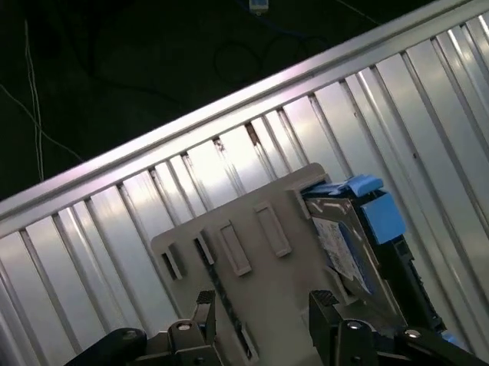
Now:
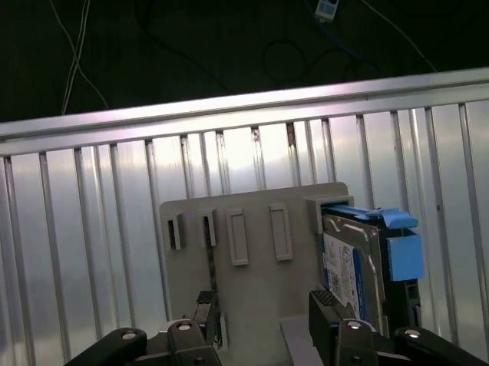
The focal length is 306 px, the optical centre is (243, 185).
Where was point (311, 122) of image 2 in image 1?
[267, 115]
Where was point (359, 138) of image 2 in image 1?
[318, 116]
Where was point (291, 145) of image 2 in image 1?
[256, 143]
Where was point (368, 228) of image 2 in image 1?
[342, 201]
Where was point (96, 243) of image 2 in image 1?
[101, 298]
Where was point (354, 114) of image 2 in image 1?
[305, 95]
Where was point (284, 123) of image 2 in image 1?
[242, 125]
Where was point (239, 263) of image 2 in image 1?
[242, 272]
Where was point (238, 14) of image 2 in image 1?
[178, 33]
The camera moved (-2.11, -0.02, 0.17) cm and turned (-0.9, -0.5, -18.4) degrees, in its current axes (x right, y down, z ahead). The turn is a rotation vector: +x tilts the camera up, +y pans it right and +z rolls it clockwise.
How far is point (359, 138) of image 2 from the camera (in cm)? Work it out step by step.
In image 1: (318, 116)
Lens distortion: small
Corrected for the turn = (318, 116) rotated by (0.9, 0.5, 18.4) degrees = (340, 139)
Disparity in x = 340 - 359 = -19 px
Pixels from centre = 340 - 243 = 97 px
Depth = (focal length * move right - pixels from centre * move ahead) / disparity = (306 * (-2.11) - 97 * 0.17) / (-19) = (-645.66 - 16.49) / (-19) = -662.15 / (-19) = 34.9 cm
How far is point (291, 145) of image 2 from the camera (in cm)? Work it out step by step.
In image 1: (256, 143)
Lens distortion: small
Corrected for the turn = (256, 143) rotated by (0.9, 0.5, 18.4) degrees = (272, 145)
Disparity in x = 272 - 291 = -19 px
Pixels from centre = 272 - 243 = 29 px
Depth = (focal length * move right - pixels from centre * move ahead) / disparity = (306 * (-2.11) - 29 * 0.17) / (-19) = (-645.66 - 4.93) / (-19) = -650.59 / (-19) = 34.2 cm
